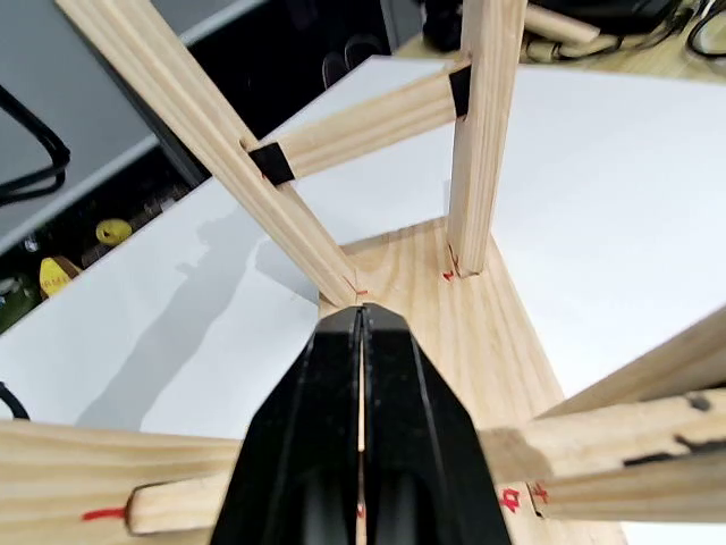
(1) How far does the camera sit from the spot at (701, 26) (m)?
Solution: Approx. 0.322 metres
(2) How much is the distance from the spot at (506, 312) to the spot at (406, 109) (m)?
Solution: Approx. 0.134 metres
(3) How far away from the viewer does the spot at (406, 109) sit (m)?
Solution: Approx. 0.169 metres
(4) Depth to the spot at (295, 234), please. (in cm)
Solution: Approx. 20.7 centimetres
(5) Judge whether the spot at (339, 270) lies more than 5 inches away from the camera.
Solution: Yes
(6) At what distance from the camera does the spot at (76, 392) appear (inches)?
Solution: Approx. 12.8 inches
